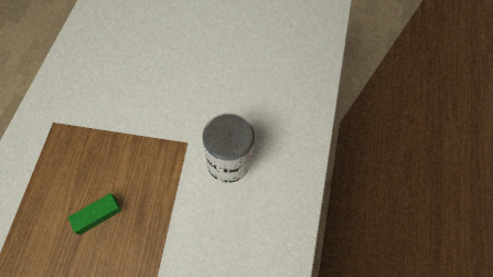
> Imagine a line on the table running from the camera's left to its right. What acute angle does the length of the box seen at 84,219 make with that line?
33°
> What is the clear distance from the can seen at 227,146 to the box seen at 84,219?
6.1 in
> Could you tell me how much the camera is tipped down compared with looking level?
65°
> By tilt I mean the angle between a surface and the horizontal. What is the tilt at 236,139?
0°
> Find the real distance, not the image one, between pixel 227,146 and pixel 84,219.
9.9 in
